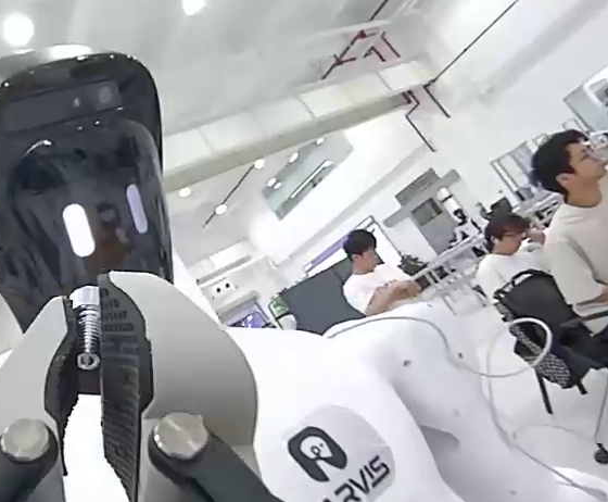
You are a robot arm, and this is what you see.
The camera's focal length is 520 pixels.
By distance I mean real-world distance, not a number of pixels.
spatial distance the point at 222,103 to the point at 206,348	6.6 m
depth offset the point at 257,48 relative to the point at 206,348	5.9 m
Euclidean the point at 257,48–the point at 365,120	2.1 m
the point at 256,12 depth	5.5 m
line length the point at 64,125 to the point at 490,471	0.5 m
depth separation the point at 64,125 to the point at 365,120	7.3 m
